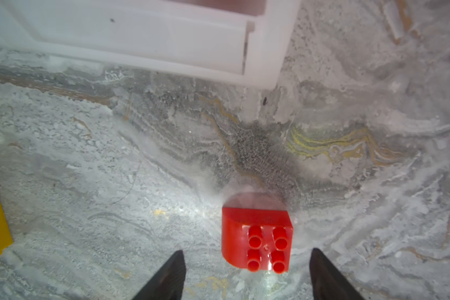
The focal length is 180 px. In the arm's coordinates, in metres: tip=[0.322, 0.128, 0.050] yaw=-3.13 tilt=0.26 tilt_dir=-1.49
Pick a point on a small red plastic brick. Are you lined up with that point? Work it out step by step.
Small red plastic brick: at (256, 231)
Going straight down, the gripper lands at: (246, 237)
Error right in the picture ≈ 0.006 m
Error up in the picture ≈ 0.004 m
Picture right, in the arm's axes = (cos(yaw), sin(yaw)) = (cos(-3.13), sin(-3.13)) = (-1.000, -0.012)
Picture up, in the arm's axes = (-sin(yaw), cos(yaw)) = (0.012, -1.000)
Move = error right × picture right + error up × picture up = 0.006 × (-1.000, -0.012) + 0.004 × (0.012, -1.000) = (-0.006, -0.004) m
Target = tip + move = (0.322, 0.128) + (-0.006, -0.004) = (0.316, 0.124) m
Distance to move = √((-0.006)² + (-0.004)²) = 0.007 m
Lined up (within 0.02 m)? 0.007 < 0.02, so yes
